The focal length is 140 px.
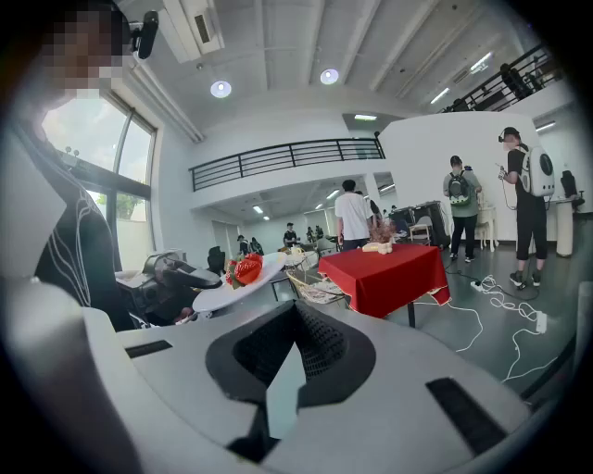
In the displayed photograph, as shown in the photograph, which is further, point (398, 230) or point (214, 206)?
point (214, 206)

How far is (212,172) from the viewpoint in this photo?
3.468 m

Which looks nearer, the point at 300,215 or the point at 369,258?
the point at 369,258

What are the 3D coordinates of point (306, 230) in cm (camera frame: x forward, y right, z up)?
(594.1, 37.2, 14.7)

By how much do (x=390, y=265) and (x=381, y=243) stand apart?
28.3cm

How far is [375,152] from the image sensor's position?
386.5 centimetres

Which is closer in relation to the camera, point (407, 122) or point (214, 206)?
point (407, 122)

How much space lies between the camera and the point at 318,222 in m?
5.904

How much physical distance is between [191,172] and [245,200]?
189.0 cm

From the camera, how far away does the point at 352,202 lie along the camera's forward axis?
5.950ft

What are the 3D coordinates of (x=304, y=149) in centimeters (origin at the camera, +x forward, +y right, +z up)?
(368.1, 19.8, 242.9)

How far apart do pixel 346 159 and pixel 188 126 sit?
15.204 feet

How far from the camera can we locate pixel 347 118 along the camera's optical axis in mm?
3957

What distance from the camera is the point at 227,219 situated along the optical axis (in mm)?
5298

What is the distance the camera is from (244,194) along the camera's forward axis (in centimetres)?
348.4

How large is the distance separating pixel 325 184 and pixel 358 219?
104.94 inches

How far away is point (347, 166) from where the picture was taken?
143.37 inches
